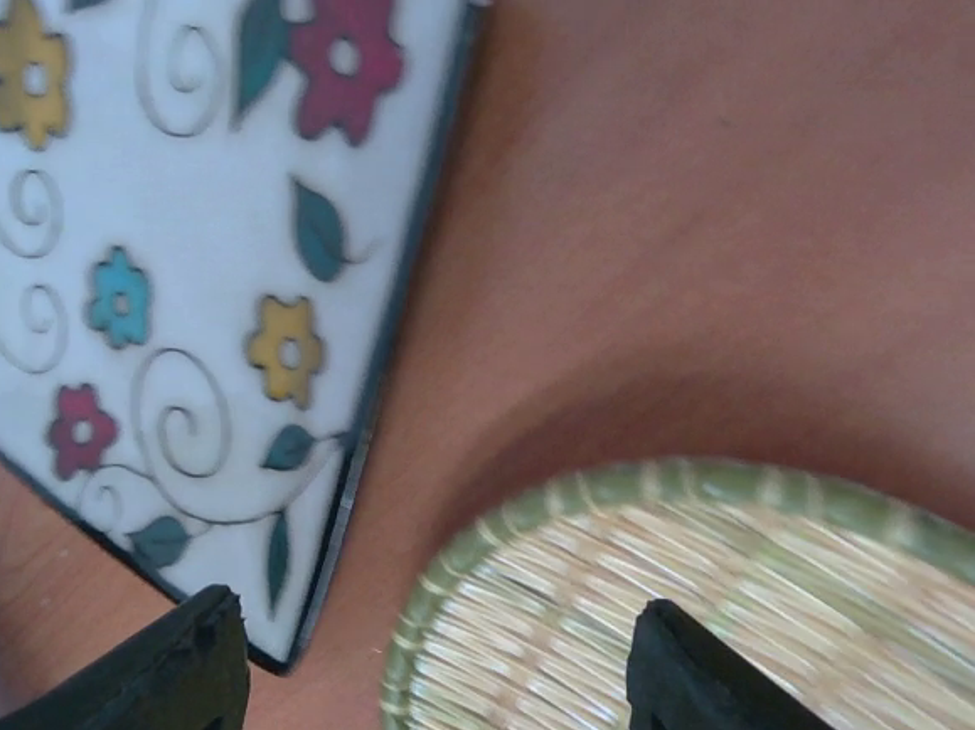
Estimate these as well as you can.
To separate the yellow flower at (x=285, y=347) from the gripper, is it good advice to move the yellow flower at (x=285, y=347) toward the camera image's left?
Yes
Would the test x > width / 2 evaluate to true for the tan woven plate at (x=837, y=586)?
Yes
